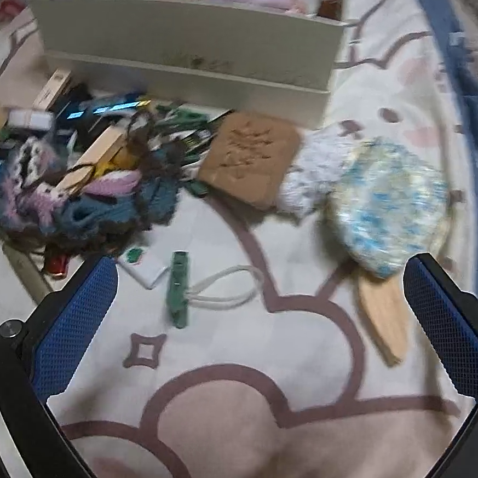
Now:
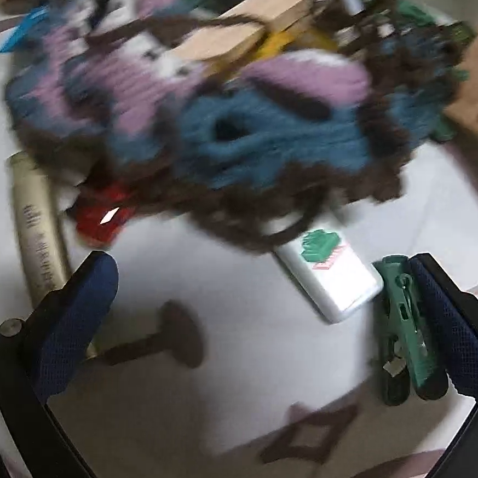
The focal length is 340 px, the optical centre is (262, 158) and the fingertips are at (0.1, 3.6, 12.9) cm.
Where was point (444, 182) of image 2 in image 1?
[202, 216]
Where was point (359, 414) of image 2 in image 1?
[167, 336]
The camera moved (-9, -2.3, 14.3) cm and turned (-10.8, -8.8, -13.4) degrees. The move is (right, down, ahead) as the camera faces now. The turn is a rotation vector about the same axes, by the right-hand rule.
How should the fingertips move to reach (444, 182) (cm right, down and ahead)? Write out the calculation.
In image 1: (202, 216)
Lens distortion: too large to triangulate
Depth by eye: about 13.6 cm
Right of the camera: about 8.1 cm
Down from the camera: about 1.0 cm
From the fingertips = (right, down, depth) - fingertips = (8.1, 1.0, 13.6) - (0.1, 3.6, 12.9) = (8.0, -2.6, 0.7) cm
Between the fingers? no
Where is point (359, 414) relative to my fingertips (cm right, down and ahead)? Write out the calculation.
In image 1: (167, 336)
Lens distortion: too large to triangulate
Depth by eye: about 9.4 cm
Right of the camera: about 3.5 cm
Down from the camera: about 9.3 cm
From the fingertips = (right, down, depth) - fingertips = (3.5, 9.3, 9.4) - (0.1, 3.6, 12.9) = (3.4, 5.7, -3.5) cm
Between the fingers? no
